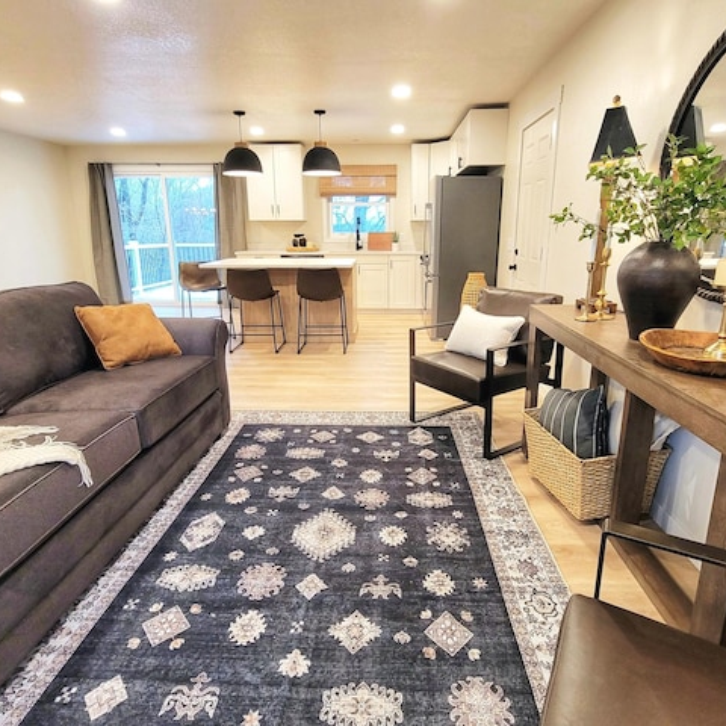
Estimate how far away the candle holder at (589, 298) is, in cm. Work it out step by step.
Endpoints: (588, 261), (587, 322)
True size ~ 26.9 cm
Size in the image = sqrt((588 - 587)**2 + (322 - 261)**2) = 61 px
Focal length ~ 470 px
Depth = focal length * true size / size in the image = 470 * 26.9 / 61 = 207.3 cm
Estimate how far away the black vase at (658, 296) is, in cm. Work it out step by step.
Endpoints: (639, 245), (638, 338)
True size ~ 30.9 cm
Size in the image = sqrt((639 - 638)**2 + (338 - 245)**2) = 93 px
Depth = focal length * true size / size in the image = 470 * 30.9 / 93 = 156.2 cm
